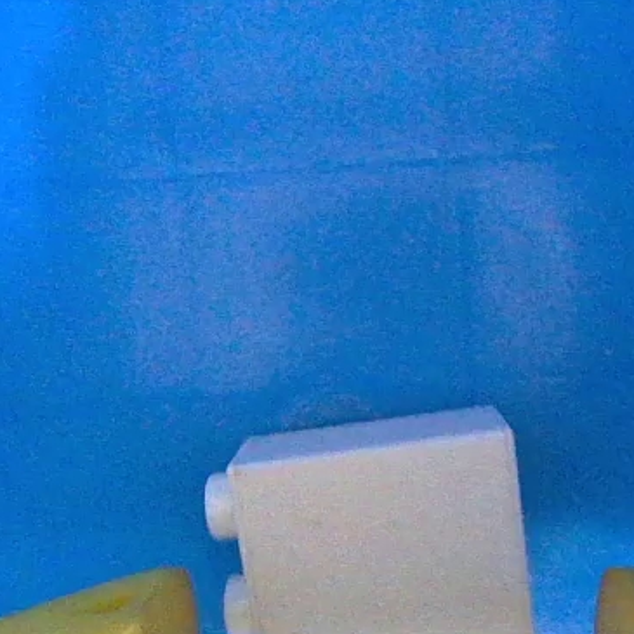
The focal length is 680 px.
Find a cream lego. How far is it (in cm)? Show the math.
Position in the image: (379, 546)
Opposite edges: (242, 564), (524, 525)
Size in pixels = sqrt((524 - 242)^2 + (564 - 525)^2) = 285 px
Physical size: about 3.8 cm
Distance = focal length * physical size / size in pixels = 680 * 3.8 / 285 = 9.1 cm
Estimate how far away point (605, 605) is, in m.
0.09
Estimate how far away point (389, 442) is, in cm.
9.1
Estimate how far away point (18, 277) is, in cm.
10.0
